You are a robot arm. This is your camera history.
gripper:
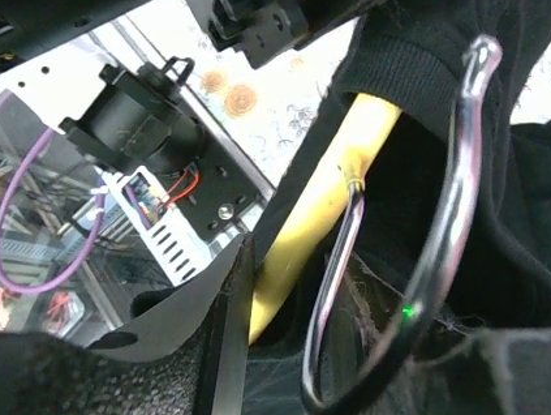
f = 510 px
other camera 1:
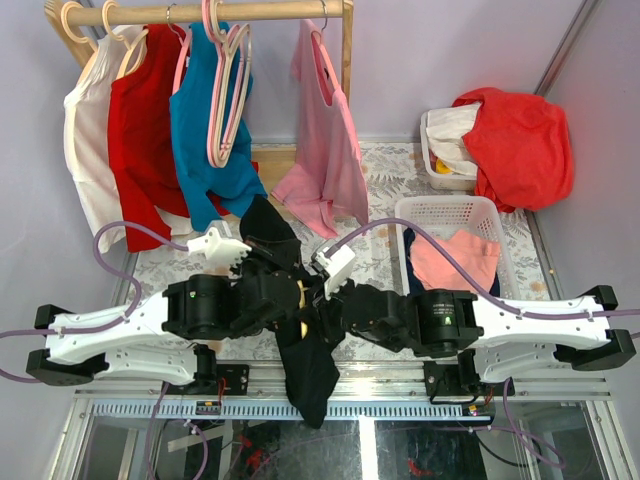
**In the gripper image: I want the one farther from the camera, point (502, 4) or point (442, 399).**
Point (502, 4).

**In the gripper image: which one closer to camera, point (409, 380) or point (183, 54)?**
Point (409, 380).

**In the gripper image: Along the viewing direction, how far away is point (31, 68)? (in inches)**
Approx. 13.2 inches.

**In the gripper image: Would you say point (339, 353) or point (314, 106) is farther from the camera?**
Point (314, 106).

